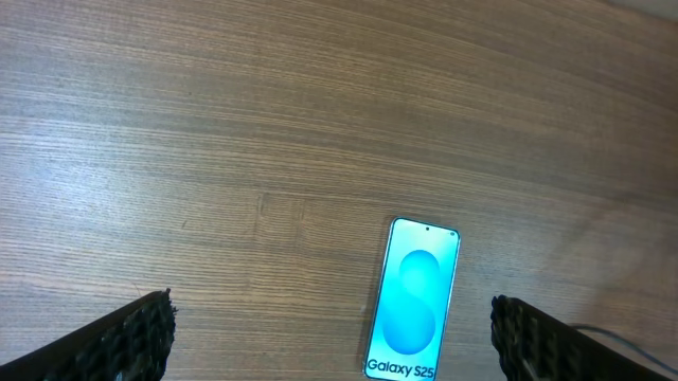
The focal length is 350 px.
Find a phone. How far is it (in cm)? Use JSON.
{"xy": [422, 247], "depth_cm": 32.1}
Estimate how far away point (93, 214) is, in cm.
27.2
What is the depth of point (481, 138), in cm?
35.4
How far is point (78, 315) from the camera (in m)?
0.264
